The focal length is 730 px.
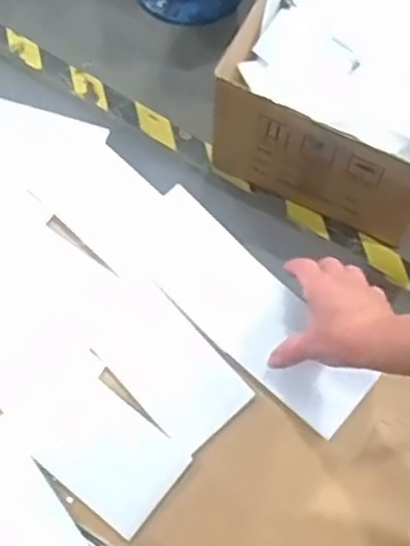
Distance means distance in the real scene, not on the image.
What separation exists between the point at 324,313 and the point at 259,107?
1.957 ft

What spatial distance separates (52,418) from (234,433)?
15.2cm

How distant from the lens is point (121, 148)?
1378 mm

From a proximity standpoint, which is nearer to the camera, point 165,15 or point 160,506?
point 160,506

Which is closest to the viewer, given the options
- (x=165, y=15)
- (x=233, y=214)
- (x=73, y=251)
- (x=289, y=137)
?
(x=73, y=251)

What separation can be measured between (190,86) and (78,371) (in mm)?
851

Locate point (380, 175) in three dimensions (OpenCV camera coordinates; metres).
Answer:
(0.264, -0.146, 1.094)

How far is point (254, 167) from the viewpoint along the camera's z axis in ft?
4.121

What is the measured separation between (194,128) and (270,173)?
0.649ft

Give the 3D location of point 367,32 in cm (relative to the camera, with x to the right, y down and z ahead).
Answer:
(27.8, -41.2, 123.7)

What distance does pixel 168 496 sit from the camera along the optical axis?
59.9cm

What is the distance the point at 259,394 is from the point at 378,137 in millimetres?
662

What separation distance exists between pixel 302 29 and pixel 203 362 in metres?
0.761

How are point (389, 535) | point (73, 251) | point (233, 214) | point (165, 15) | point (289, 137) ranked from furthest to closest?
point (165, 15), point (233, 214), point (289, 137), point (73, 251), point (389, 535)

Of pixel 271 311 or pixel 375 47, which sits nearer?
pixel 271 311

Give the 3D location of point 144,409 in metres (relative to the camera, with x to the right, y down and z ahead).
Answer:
(-0.050, 0.114, 0.622)

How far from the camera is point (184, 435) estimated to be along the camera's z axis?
61.4cm

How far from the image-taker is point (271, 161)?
1.216 metres

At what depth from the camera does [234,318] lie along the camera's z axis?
0.643 meters

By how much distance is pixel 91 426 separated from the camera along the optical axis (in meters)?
0.614

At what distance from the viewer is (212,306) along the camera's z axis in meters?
0.648

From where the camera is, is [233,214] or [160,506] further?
[233,214]

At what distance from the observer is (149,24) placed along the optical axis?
149.0 cm
